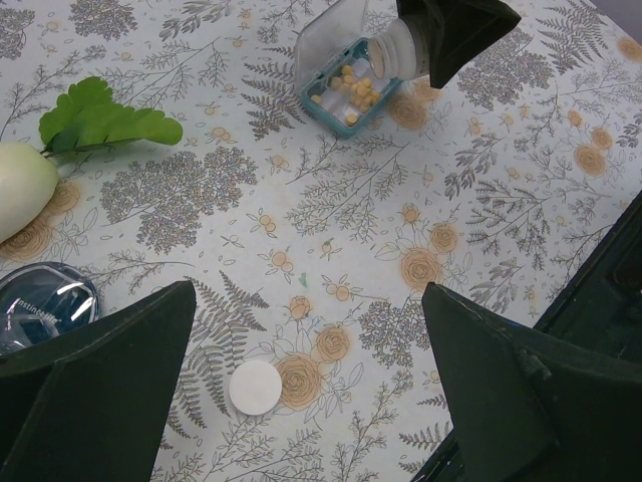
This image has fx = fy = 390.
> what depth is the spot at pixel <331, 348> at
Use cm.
31.6 centimetres
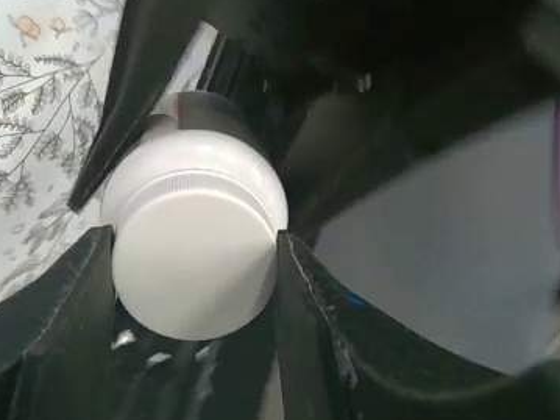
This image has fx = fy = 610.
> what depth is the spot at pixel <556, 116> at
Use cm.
81.6 centimetres
